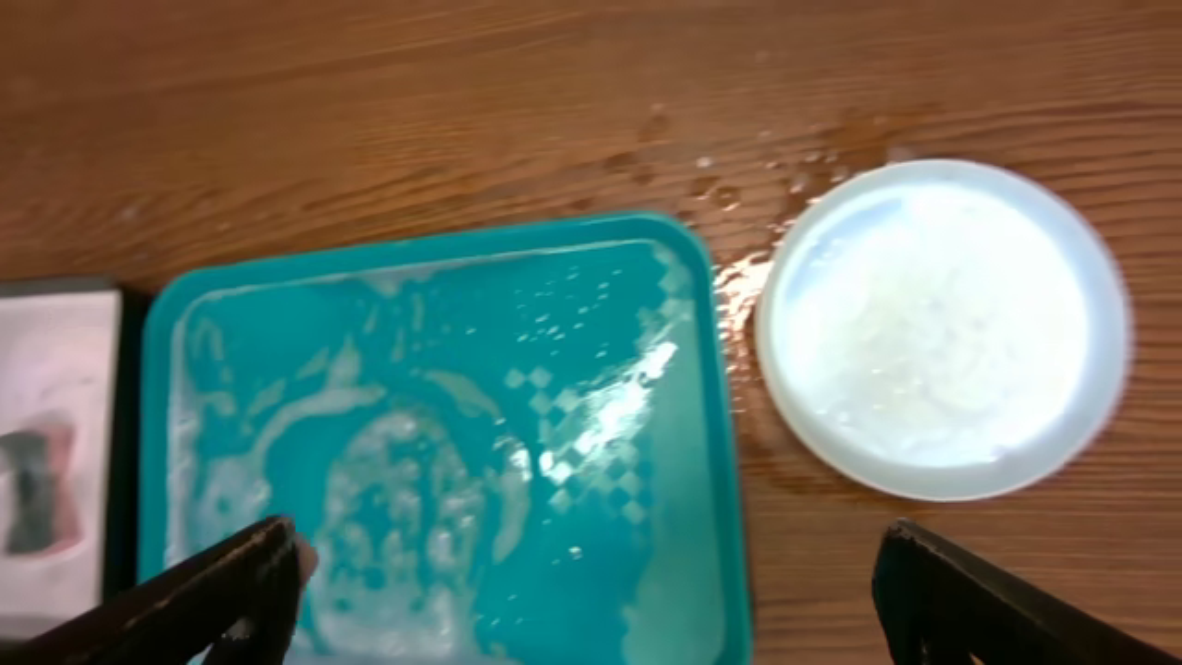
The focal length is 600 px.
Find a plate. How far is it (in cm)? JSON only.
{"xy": [944, 329], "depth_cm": 33.8}
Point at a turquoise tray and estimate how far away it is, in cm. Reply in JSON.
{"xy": [663, 555], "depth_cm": 35.8}
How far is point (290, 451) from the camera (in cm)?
41.7
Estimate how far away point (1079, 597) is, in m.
0.317
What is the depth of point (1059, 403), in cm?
32.1
